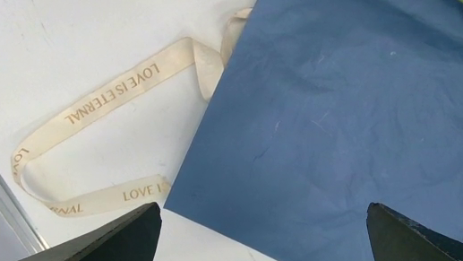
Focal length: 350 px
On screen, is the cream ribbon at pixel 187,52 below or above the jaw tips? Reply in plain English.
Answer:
In the image, the cream ribbon at pixel 187,52 is above the jaw tips.
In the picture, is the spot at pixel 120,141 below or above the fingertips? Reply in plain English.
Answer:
The spot at pixel 120,141 appears above the fingertips in the picture.
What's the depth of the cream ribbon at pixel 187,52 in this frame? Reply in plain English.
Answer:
From the lens, the cream ribbon at pixel 187,52 is about 324 millimeters away.
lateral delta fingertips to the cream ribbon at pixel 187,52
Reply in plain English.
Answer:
The lateral shift required before the jaws line up with the cream ribbon at pixel 187,52 is 69 millimeters left.
